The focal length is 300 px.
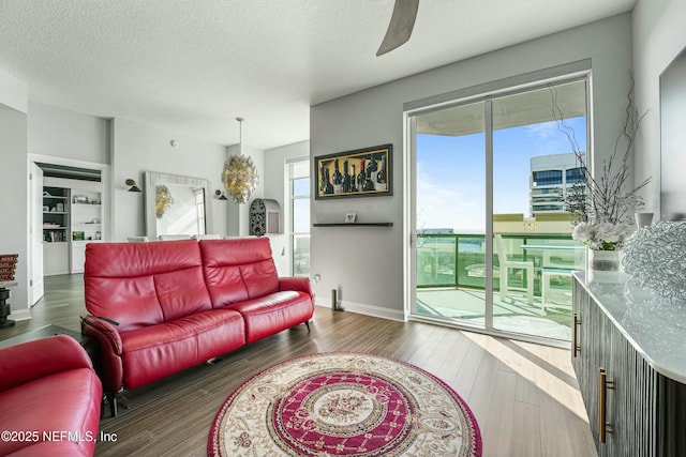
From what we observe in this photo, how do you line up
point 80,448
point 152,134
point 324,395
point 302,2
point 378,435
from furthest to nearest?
point 152,134
point 302,2
point 324,395
point 378,435
point 80,448

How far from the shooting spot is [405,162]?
3586 millimetres

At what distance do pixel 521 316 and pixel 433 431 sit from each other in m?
1.91

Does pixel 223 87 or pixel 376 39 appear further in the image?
pixel 223 87

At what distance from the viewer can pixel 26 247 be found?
3777 millimetres

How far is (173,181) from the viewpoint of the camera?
5.48m

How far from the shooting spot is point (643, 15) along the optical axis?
215 cm

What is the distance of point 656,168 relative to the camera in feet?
6.40

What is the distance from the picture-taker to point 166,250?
2648 mm

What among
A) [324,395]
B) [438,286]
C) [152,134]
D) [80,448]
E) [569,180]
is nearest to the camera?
[80,448]

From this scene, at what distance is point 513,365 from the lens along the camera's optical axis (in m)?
2.38

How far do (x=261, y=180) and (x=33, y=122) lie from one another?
355 centimetres

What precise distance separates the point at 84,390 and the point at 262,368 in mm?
1288

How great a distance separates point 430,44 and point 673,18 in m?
1.66

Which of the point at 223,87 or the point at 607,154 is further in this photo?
the point at 223,87

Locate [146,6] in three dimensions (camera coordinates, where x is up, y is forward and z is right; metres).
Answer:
(1.76, 2.37, -1.56)

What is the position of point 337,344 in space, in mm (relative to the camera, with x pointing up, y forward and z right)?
(-1107, 2861, -56)

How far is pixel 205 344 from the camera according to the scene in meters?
2.21

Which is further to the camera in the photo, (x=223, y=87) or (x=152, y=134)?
(x=152, y=134)

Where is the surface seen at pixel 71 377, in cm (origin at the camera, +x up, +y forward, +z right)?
(-66, 133, -120)

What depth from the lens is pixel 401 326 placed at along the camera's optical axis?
3.35 metres

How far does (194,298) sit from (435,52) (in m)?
3.30

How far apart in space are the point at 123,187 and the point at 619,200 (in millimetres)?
6303
